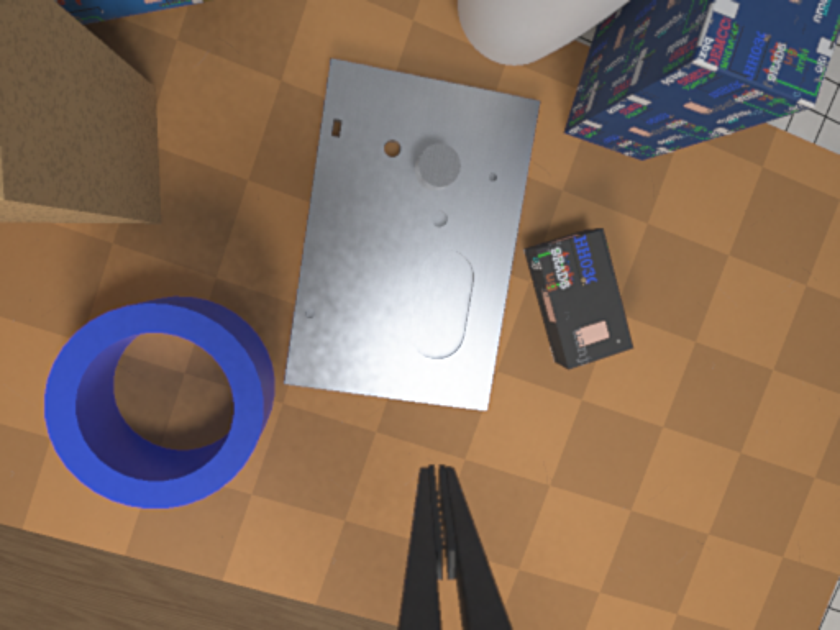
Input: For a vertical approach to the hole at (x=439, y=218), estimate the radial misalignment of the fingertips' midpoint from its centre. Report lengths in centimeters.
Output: 8.2
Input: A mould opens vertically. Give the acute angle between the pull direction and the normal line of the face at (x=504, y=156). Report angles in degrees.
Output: 0
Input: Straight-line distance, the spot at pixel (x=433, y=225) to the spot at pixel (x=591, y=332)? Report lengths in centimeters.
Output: 11.0
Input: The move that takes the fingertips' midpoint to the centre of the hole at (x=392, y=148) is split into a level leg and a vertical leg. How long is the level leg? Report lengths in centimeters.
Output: 11.6
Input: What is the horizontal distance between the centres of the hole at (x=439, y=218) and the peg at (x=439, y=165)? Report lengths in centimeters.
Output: 2.8
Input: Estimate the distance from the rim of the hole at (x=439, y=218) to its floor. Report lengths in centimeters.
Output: 0.5
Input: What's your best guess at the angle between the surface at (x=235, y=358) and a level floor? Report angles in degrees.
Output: 1
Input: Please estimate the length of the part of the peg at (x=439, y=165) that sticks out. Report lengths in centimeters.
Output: 2.0
